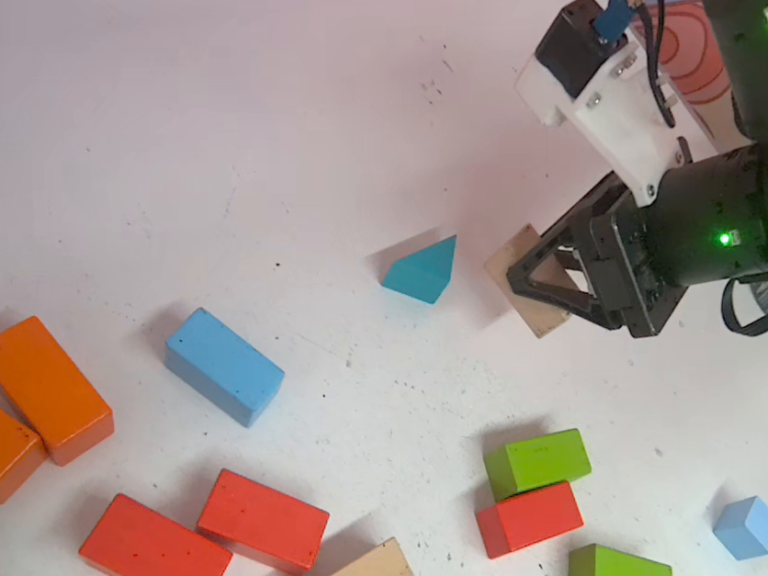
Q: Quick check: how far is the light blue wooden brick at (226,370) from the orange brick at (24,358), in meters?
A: About 0.09 meters apart.
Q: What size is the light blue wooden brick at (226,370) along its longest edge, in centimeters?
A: I make the light blue wooden brick at (226,370) about 6 centimeters.
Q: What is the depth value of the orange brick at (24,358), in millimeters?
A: Close to 292 millimeters.
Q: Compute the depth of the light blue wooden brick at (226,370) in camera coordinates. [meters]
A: Somewhere near 0.33 meters.
